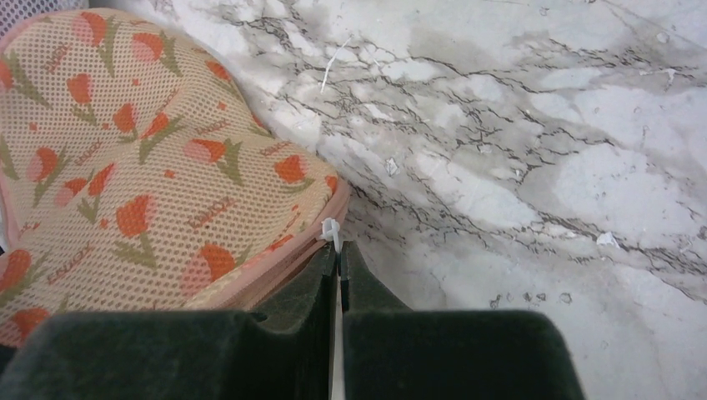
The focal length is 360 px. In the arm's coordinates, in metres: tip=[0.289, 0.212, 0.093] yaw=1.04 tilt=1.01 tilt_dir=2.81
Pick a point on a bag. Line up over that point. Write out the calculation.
Bag: at (167, 206)
Going straight down, the gripper lands at: (383, 244)
Gap right in the image ≈ -0.076 m
Gap up in the image ≈ 0.018 m
Image right, in the arm's axes = (cos(yaw), sin(yaw)) = (cos(1.04), sin(1.04)) = (0.506, 0.862)
Image up, in the arm's axes = (-sin(yaw), cos(yaw)) = (-0.862, 0.506)
Move = gap right · image right + gap up · image up = -0.076 · (0.506, 0.862) + 0.018 · (-0.862, 0.506) = (-0.054, -0.056) m
Goal = tip + move = (0.289, 0.212) + (-0.054, -0.056) = (0.235, 0.156) m
Distance to move = √((-0.054)² + (-0.056)²) = 0.078 m
Lined up before moving (within 0.02 m)? 0.078 ≥ 0.02, so no
